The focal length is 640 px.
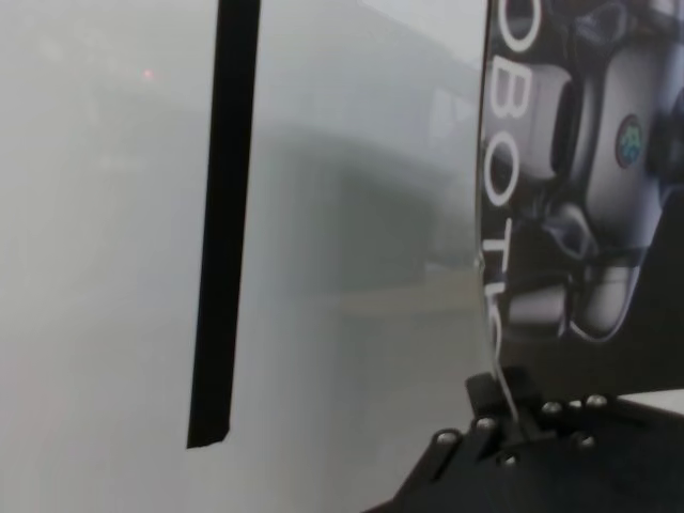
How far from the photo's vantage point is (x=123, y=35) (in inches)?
7.38

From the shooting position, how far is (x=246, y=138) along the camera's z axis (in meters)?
0.220

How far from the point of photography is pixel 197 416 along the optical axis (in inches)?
8.96

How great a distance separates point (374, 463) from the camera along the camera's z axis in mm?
291

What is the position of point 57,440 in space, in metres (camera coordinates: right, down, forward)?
(-0.089, 0.052, 0.198)

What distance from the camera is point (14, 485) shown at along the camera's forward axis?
191mm

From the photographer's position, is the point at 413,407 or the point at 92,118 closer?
the point at 92,118

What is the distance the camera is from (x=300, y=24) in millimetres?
226

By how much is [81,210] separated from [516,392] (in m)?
0.135

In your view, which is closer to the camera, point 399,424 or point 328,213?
point 328,213

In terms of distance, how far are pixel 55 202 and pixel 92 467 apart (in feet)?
0.279

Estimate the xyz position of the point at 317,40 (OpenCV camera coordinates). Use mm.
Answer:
(-11, -82, 232)

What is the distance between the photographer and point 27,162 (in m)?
0.177

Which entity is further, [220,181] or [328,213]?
[328,213]

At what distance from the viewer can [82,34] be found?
18.0 cm

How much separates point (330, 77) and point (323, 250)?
0.065 m

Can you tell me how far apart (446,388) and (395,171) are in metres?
0.113
